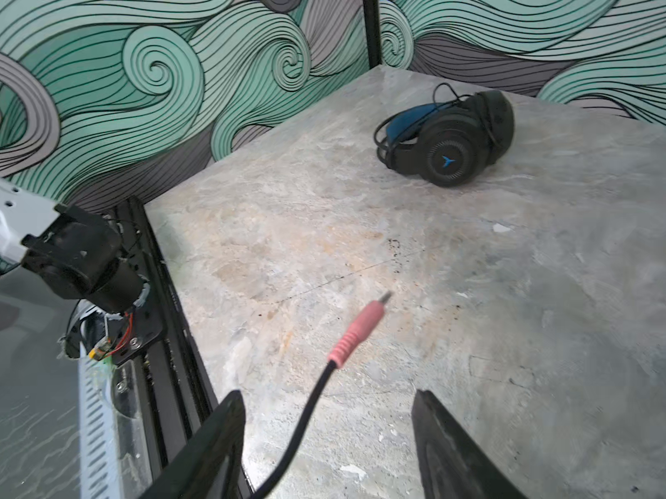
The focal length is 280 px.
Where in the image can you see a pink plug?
[356, 331]

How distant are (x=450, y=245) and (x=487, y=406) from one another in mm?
182

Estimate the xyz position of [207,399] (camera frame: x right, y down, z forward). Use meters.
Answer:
(-0.146, 0.164, 0.326)

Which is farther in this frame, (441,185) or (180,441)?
(441,185)

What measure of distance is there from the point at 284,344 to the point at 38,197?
0.321 m

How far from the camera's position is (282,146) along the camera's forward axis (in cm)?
63.6

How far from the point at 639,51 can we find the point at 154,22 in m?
0.812

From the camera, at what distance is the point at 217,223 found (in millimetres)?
514

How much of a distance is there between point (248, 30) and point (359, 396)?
2.339 ft

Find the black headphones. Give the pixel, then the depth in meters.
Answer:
[449, 142], 0.384 meters

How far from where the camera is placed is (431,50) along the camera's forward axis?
68.2 centimetres

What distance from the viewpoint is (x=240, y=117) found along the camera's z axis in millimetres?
695

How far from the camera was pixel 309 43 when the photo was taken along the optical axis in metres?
0.705

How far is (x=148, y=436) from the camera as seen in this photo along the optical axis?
308 millimetres

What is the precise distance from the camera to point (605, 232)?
0.342 metres

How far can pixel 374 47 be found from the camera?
31.30 inches

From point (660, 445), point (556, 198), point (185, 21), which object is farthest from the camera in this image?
point (185, 21)

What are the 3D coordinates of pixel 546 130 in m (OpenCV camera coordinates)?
(0.359, -0.189, 0.477)

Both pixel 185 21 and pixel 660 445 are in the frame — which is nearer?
pixel 660 445
